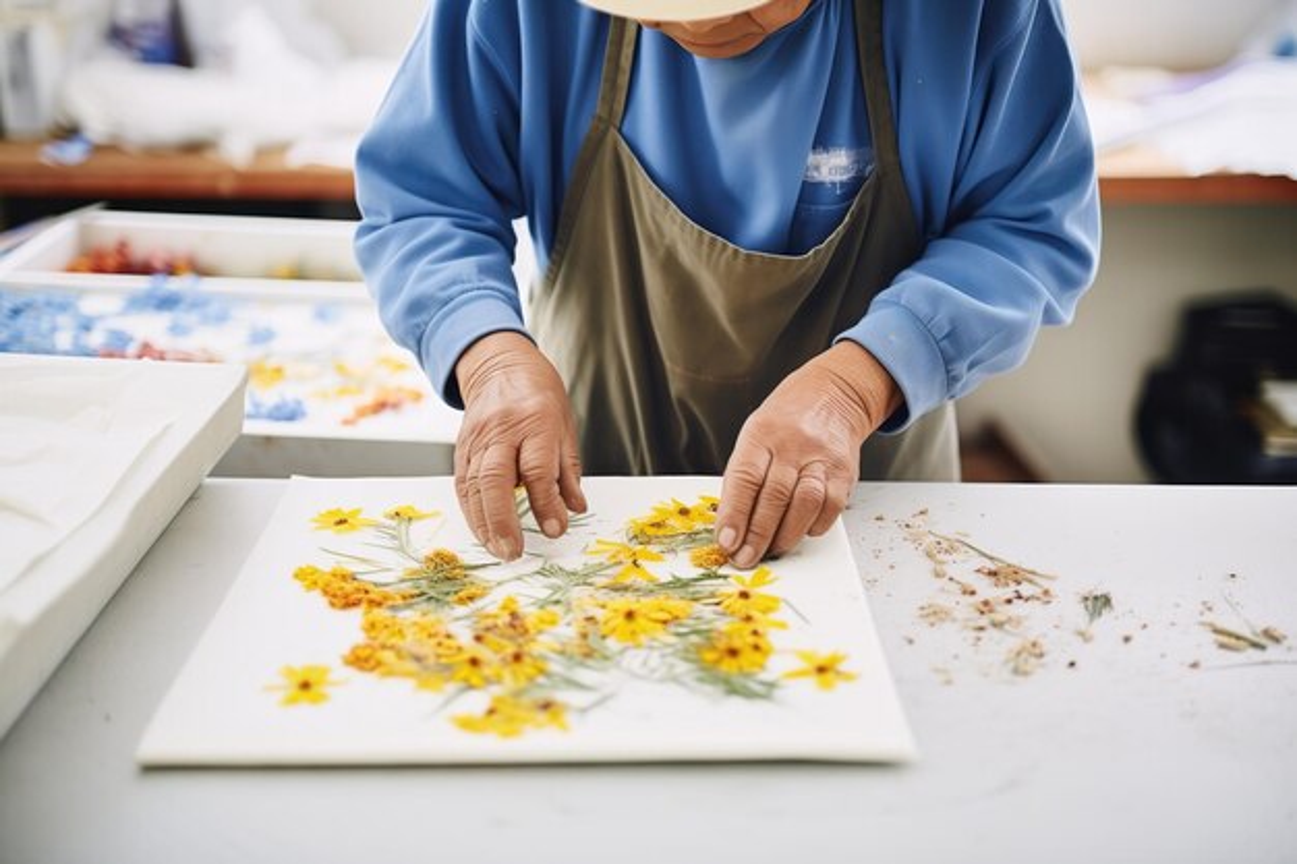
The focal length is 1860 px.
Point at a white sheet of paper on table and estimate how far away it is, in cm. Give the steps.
Pixel: (423, 726)
Edges: (187, 664), (883, 664)
Span in the image = 883 - 187 = 696 px
Actual span ~ 44.0 cm
Distance = focal length * actual span / span in the image = 1860 * 44.0 / 696 = 117.6 cm
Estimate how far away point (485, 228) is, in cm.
153.8
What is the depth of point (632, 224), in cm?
156.7
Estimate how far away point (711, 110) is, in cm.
146.9
